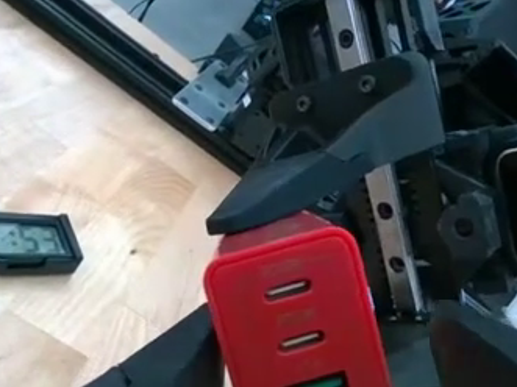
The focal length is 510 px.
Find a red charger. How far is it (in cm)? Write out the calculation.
Location: (285, 278)
Opposite edges: (230, 374), (378, 331)
Apparent size = √((378 - 230)² + (374 - 331)²) = 154 px
Real size ≈ 2.7 cm
Distance from the camera = focal length · real size / apparent size = 510 · 2.7 / 154 = 8.9 cm
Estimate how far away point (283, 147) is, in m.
0.164
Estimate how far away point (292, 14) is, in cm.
18.5
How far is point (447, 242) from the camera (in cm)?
17.6
